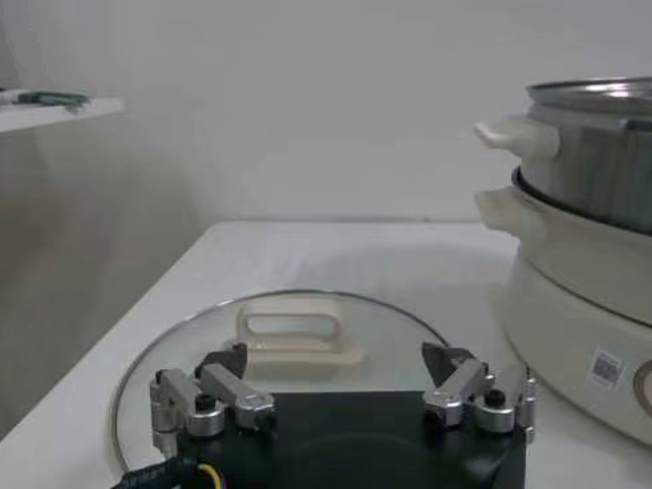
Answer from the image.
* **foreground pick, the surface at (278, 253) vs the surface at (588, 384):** The surface at (588, 384).
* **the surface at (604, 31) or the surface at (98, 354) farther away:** The surface at (604, 31).
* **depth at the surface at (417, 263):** 57.4 centimetres.
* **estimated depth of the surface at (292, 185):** 72.6 centimetres.
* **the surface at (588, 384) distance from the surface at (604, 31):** 52.9 centimetres.
